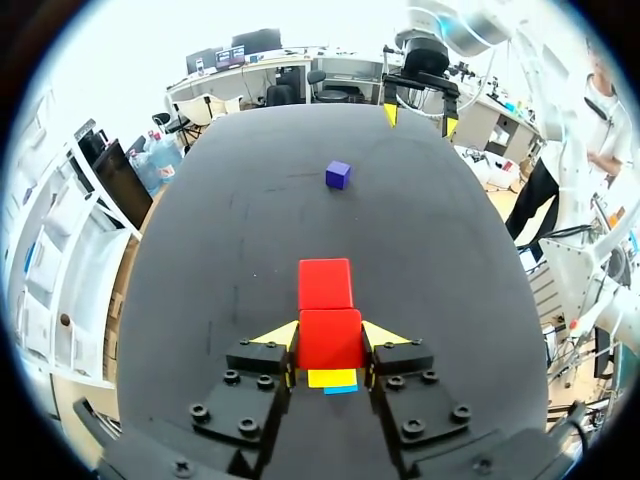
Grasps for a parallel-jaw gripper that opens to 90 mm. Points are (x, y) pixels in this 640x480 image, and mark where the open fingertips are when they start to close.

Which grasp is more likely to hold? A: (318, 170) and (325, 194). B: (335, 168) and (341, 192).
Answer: B

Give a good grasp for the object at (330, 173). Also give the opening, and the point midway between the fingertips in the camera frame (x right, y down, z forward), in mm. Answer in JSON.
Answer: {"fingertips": [[322, 175], [353, 184]], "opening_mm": 54, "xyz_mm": [13, -106, 332]}

